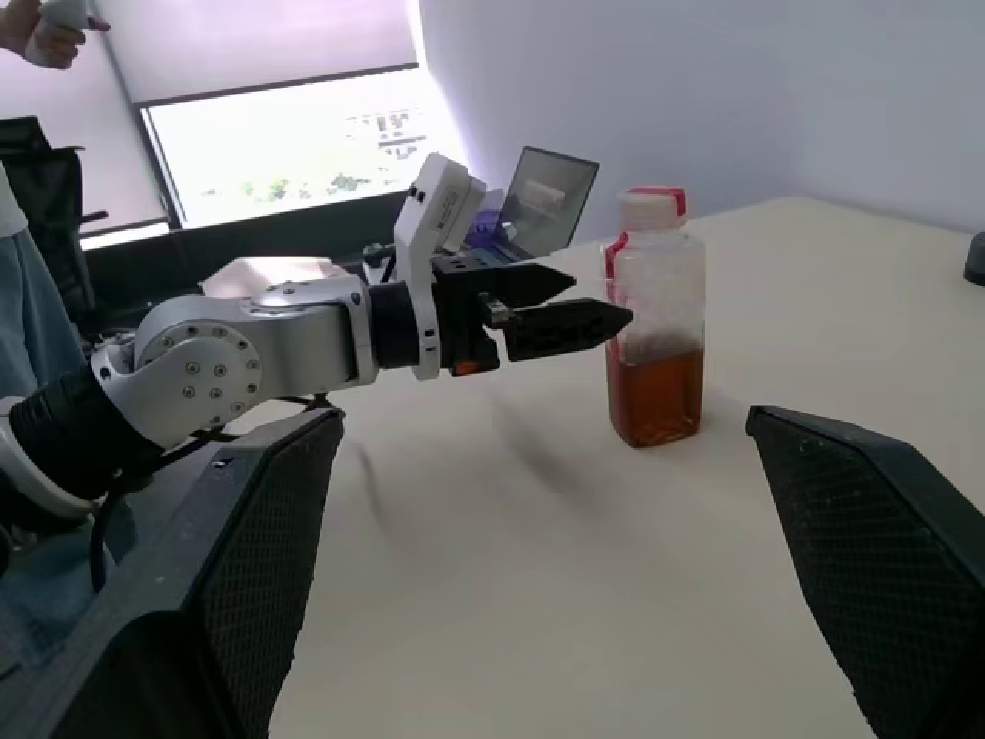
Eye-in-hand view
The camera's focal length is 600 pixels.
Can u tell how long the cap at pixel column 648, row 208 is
3.9 cm
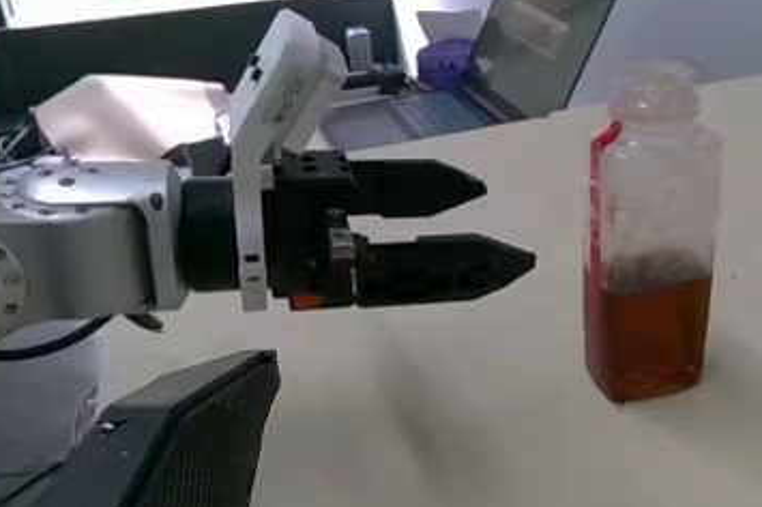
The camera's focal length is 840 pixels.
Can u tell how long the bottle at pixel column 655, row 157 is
15.9 cm
